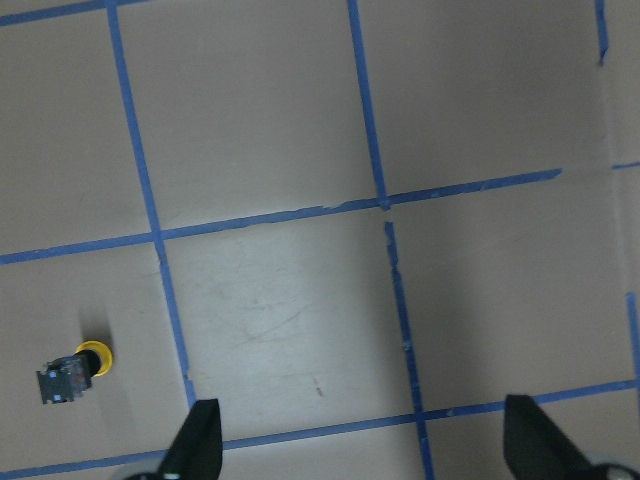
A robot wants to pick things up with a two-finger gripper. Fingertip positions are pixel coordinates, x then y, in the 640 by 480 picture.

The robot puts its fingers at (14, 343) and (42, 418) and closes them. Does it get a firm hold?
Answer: No

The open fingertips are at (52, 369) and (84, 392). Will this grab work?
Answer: No

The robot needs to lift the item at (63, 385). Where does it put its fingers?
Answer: [[36, 354], [98, 405]]

